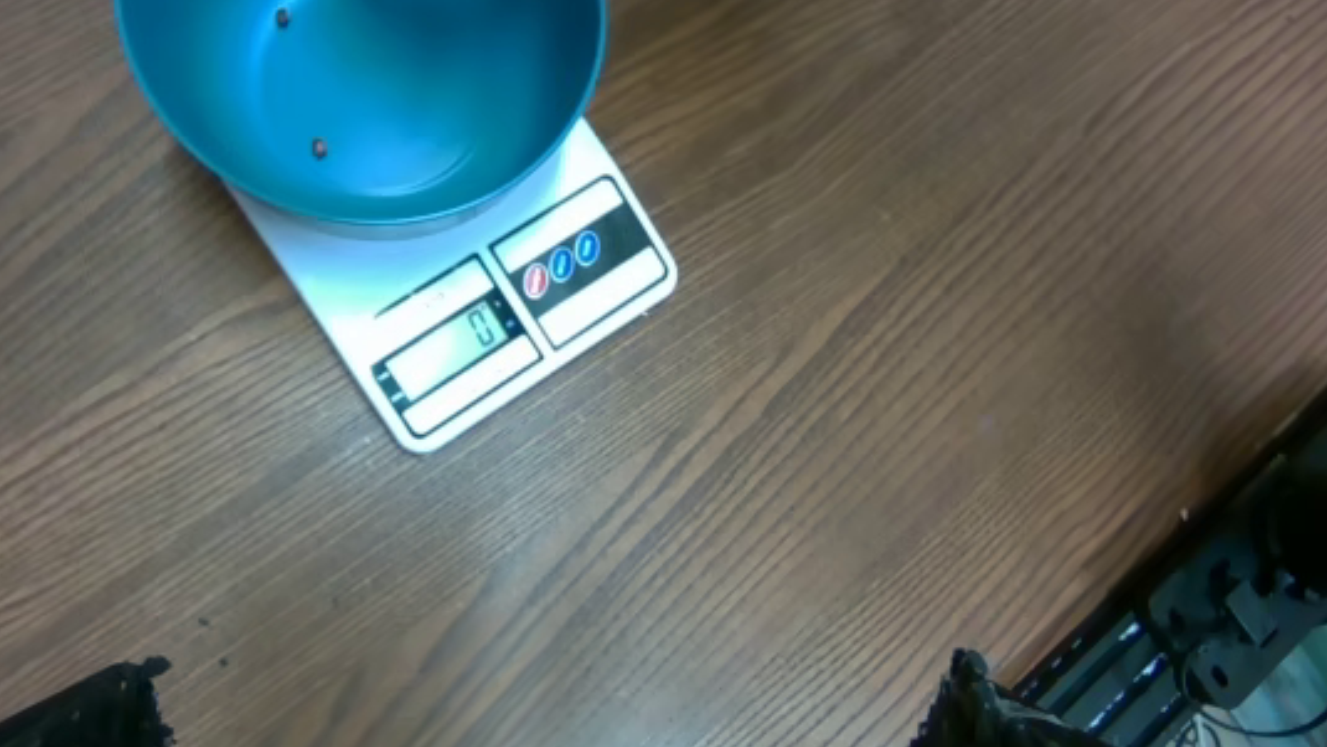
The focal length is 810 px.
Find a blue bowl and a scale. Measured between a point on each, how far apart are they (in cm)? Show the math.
Blue bowl: at (425, 75), depth: about 35.2 cm
Scale: at (460, 304), depth: about 35.5 cm
Offset in the image plane: about 10.1 cm
Depth offset = 35.5 - 35.2 = 0.3 cm
Straight-line distance = sqrt(offset in the image plane^2 + depth offset^2) = sqrt(10.1^2 + 0.3^2) = 10.1 cm
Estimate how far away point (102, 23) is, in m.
0.364
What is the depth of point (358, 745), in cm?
34.4
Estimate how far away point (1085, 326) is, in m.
0.430
